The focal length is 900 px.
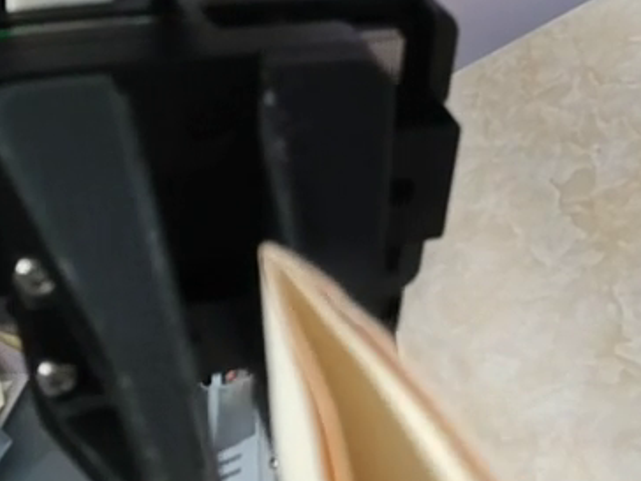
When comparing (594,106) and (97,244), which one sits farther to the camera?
(594,106)

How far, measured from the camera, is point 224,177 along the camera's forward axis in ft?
0.476

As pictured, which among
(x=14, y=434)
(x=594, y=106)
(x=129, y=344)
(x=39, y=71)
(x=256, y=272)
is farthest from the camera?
(x=14, y=434)

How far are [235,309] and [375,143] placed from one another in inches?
1.90

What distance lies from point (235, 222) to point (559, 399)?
32.5 cm

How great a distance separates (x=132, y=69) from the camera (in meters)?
0.128

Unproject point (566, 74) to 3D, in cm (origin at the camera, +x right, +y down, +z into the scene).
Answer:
(17.1, -11.5, 60.7)

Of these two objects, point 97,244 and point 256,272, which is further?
point 256,272

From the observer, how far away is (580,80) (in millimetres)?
596

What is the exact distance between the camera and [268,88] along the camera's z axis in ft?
0.422

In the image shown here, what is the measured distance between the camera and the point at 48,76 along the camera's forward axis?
0.126m

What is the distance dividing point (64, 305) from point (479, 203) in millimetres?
479

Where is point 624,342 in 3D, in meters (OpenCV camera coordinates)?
(0.152, 0.051, 0.437)

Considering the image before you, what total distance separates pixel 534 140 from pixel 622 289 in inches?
6.02

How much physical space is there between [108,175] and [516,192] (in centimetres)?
46.6

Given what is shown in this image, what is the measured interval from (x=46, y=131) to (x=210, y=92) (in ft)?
0.092

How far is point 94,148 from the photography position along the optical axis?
0.116 meters

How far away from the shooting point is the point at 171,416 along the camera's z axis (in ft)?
0.330

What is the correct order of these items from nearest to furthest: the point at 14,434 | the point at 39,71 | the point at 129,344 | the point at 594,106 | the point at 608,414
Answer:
the point at 129,344
the point at 39,71
the point at 608,414
the point at 594,106
the point at 14,434

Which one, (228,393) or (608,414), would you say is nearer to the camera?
(608,414)

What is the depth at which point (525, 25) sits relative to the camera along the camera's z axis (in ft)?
2.343

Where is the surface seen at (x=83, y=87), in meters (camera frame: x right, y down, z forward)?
(-0.033, -0.021, 0.121)

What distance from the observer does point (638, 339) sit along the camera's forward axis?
43.4cm
